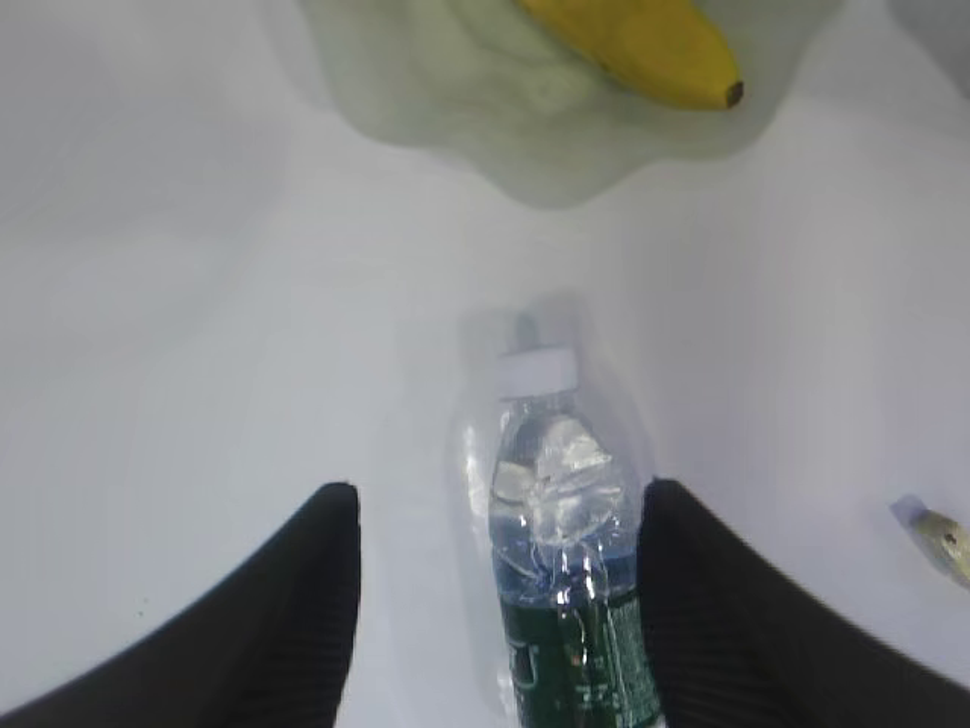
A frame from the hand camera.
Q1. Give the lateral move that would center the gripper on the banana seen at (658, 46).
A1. Close to 2.3 inches right.

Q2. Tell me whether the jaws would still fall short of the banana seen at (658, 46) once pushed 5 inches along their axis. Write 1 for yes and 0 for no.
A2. 1

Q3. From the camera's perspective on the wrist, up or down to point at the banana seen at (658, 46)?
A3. Shift up.

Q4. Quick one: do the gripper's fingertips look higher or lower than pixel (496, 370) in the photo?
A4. The gripper's fingertips are lower in the photo.

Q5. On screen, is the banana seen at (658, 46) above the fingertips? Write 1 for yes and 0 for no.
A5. 1.

